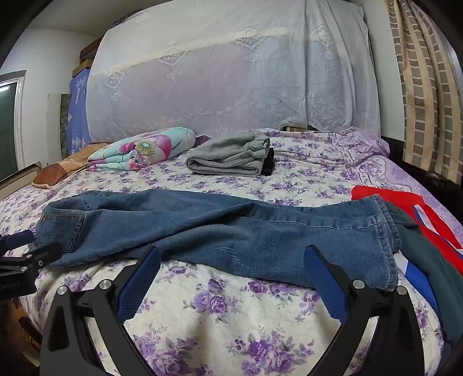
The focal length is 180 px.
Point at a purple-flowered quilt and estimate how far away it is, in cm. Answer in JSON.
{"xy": [201, 320], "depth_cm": 13.7}
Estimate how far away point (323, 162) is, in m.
0.637
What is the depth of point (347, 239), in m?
0.196
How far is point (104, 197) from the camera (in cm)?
26.7
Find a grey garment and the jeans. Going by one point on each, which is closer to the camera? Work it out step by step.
Grey garment: pixel (240, 153), depth ≈ 53.5 cm
Jeans: pixel (230, 234), depth ≈ 22.8 cm
Compare the depths: 22.8 < 53.5
Closer to the camera: jeans
